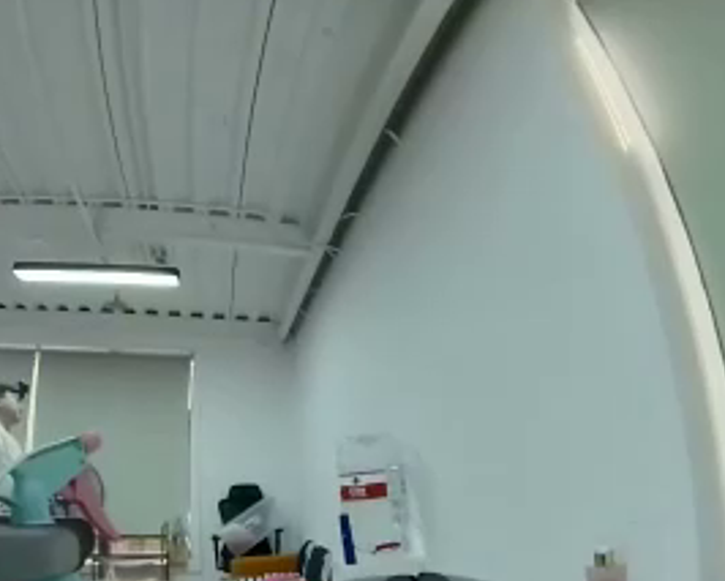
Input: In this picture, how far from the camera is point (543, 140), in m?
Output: 1.002 m
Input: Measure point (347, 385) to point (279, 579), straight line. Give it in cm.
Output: 135.8 cm
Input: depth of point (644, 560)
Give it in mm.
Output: 516 mm
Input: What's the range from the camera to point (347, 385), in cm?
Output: 239.7 cm
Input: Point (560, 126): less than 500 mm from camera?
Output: No
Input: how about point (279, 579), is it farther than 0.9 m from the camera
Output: Yes
